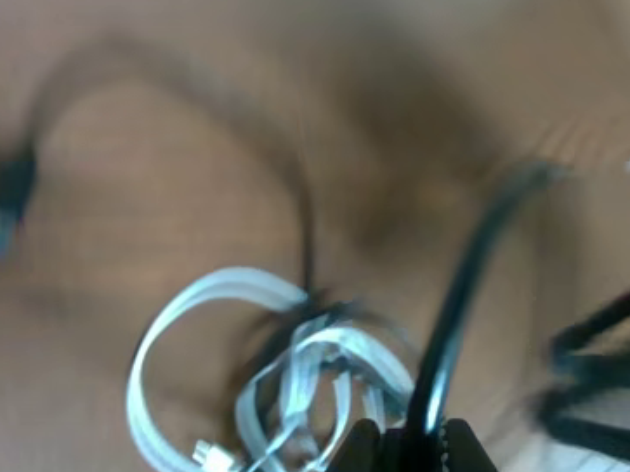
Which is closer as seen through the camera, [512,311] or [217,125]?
[217,125]

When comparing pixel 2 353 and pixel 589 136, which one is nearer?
pixel 2 353

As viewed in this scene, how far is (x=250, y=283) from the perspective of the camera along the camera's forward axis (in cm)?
30.8

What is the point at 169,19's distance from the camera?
335 millimetres

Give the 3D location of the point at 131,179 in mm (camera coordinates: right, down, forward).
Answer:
(-87, -27, 291)

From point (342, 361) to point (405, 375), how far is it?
49 millimetres

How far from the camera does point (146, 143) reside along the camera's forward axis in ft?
0.991

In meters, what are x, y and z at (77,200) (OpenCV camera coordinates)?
(-0.105, -0.016, 0.274)

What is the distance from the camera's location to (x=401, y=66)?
44.6cm

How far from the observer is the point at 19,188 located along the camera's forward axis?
26.3cm

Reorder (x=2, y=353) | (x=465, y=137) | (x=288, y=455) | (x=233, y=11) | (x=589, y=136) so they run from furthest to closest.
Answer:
(x=589, y=136)
(x=465, y=137)
(x=233, y=11)
(x=288, y=455)
(x=2, y=353)

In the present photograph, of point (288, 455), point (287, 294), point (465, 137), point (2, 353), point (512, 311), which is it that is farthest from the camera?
point (465, 137)

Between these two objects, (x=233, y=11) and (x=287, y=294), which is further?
(x=233, y=11)

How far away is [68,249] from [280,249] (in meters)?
0.106

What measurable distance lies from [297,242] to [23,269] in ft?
0.447

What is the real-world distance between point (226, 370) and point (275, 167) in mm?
122

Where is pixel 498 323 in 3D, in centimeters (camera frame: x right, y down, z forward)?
(14.1, 6.7, 41.6)

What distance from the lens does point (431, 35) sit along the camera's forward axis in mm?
487

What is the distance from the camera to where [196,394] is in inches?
10.76

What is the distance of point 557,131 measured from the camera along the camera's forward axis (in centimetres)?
57.4

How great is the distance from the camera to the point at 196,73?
33.3cm

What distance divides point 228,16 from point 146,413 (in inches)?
9.28

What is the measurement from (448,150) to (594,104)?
32.5 cm
